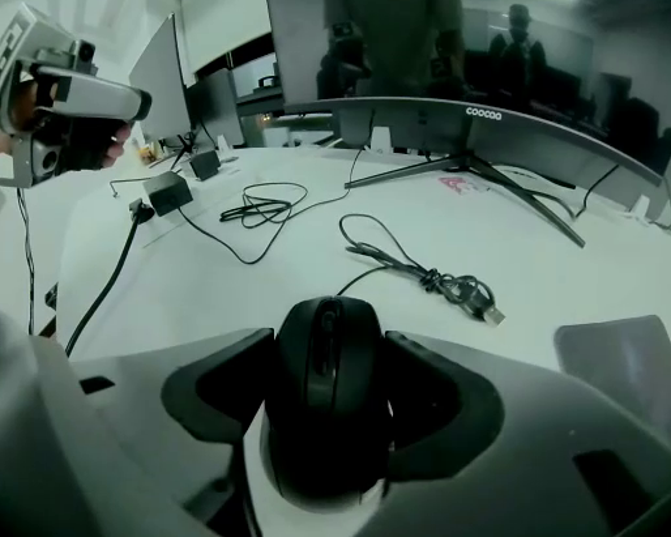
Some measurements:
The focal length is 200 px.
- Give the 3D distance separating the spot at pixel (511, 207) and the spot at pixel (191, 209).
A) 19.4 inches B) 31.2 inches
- A
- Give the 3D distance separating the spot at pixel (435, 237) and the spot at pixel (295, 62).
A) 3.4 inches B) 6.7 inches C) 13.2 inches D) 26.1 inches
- C
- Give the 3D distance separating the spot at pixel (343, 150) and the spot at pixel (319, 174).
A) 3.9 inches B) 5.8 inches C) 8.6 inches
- B
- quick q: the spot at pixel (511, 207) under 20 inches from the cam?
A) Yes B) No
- A
